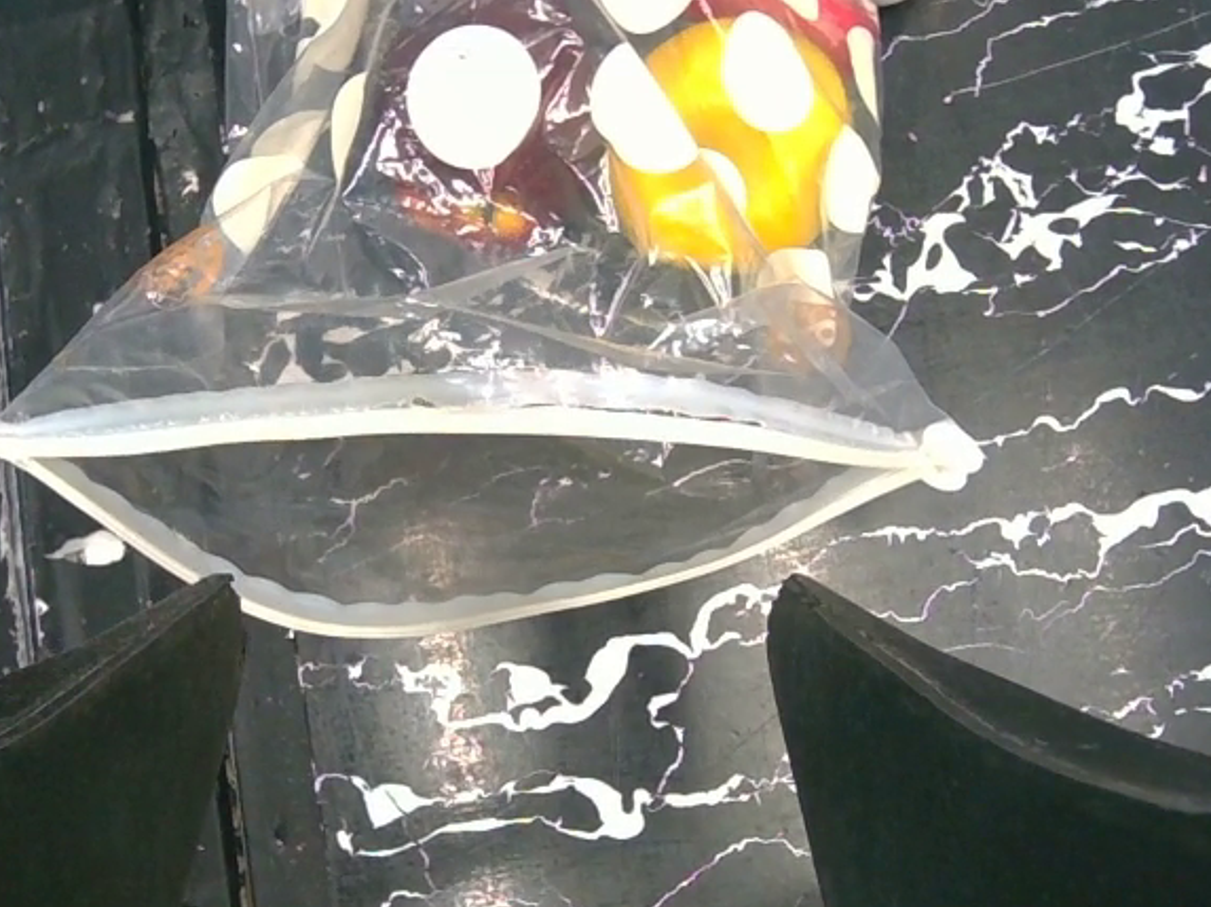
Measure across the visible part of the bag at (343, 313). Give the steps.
Physical size ≈ 22.2 cm
Opposite edges: (25, 389), (876, 186)
Apparent size = √((876 − 25)² + (389 − 186)²) = 875 px
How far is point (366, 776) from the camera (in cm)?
31.2
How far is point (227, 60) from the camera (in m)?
0.341
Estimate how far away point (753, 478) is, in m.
0.235
